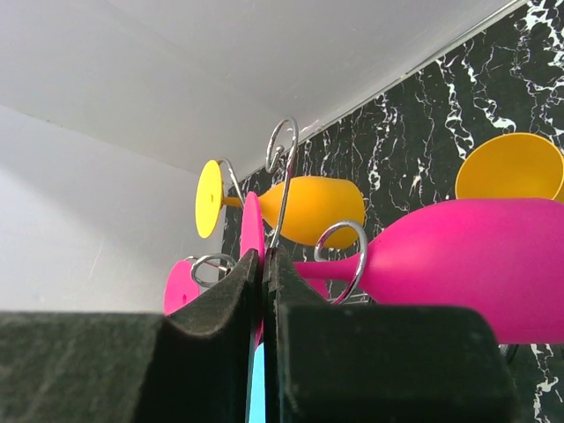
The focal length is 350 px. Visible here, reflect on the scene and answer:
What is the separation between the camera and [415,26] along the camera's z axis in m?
0.573

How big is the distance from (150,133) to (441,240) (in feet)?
2.876

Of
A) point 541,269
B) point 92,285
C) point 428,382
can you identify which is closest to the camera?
point 428,382

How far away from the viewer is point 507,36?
49.8 cm

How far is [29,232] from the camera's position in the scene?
2.544 ft

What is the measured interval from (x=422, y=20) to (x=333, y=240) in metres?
0.430

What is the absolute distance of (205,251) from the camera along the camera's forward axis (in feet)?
3.402

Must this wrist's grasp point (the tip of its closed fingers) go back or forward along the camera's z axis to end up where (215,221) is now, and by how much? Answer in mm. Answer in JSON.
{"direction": "forward", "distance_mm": 167}

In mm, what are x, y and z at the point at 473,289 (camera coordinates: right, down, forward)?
(85, 33, 154)

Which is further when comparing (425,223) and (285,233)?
(285,233)

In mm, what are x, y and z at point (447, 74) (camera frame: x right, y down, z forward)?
(270, -230, 564)

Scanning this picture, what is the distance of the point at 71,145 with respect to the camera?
2.876ft

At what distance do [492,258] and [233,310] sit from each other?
128 mm

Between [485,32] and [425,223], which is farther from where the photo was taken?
[485,32]

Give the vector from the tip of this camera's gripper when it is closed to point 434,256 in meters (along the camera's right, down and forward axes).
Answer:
(0.078, 0.003, 0.010)

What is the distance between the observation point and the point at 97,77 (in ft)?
2.389

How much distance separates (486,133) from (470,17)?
0.679 ft

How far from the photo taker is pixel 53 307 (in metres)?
0.769

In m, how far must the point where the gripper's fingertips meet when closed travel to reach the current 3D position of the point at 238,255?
0.813

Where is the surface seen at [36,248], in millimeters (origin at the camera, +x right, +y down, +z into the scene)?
(-558, 75, 778)

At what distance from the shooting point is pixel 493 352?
3.2 centimetres

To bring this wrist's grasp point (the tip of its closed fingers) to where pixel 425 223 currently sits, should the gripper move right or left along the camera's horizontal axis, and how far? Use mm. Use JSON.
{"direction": "right", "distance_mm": 78}

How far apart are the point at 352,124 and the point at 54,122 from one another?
736mm

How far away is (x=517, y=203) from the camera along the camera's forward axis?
0.168m

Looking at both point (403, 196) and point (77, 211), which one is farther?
point (77, 211)

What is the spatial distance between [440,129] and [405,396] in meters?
0.590

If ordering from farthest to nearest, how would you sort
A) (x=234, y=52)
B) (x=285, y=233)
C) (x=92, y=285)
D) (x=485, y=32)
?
(x=92, y=285) → (x=234, y=52) → (x=485, y=32) → (x=285, y=233)
